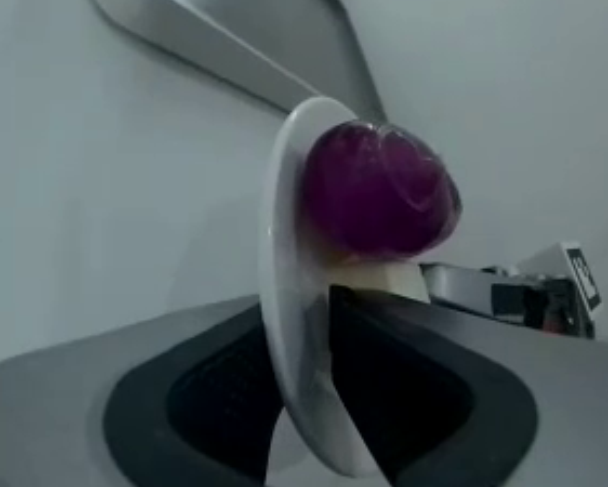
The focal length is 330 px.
> Which is further into the scene, the spot at pixel (169, 280) or the spot at pixel (189, 321)? Reply in plain English.
It's the spot at pixel (169, 280).
> Along the viewing direction, how far away is the spot at pixel (169, 397)? Reply in plain English.
About 6.6 centimeters from the camera.
> Camera-to-spot at pixel (239, 288) range? Reply in plain English.
That's 18.8 centimeters.
> Now find how far the spot at pixel (16, 83) is from the spot at pixel (239, 288). Reply in plain English.
~14.8 centimeters
